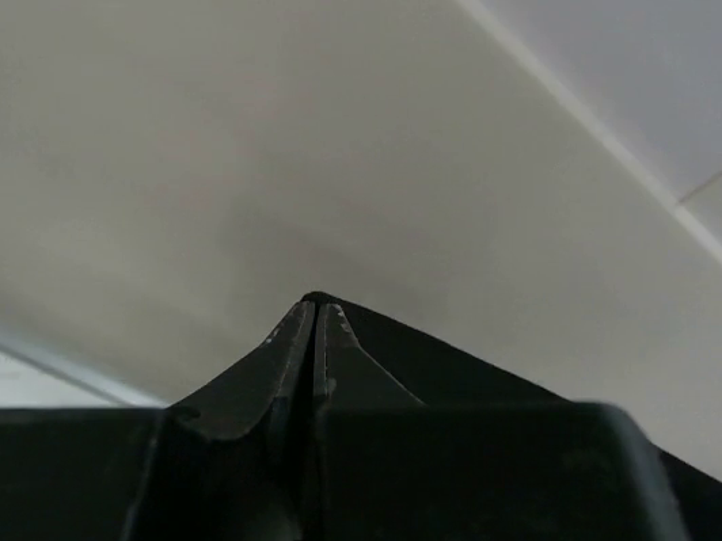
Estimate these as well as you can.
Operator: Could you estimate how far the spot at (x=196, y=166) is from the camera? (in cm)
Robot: 43.5 cm.
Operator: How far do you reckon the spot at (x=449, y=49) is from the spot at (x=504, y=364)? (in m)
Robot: 0.352 m.
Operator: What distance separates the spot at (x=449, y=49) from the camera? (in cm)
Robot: 38.2 cm.
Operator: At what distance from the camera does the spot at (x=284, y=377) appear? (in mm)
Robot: 90 mm.
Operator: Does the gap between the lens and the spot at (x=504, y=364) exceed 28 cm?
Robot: Yes.
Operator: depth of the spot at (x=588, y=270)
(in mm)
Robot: 512 mm.
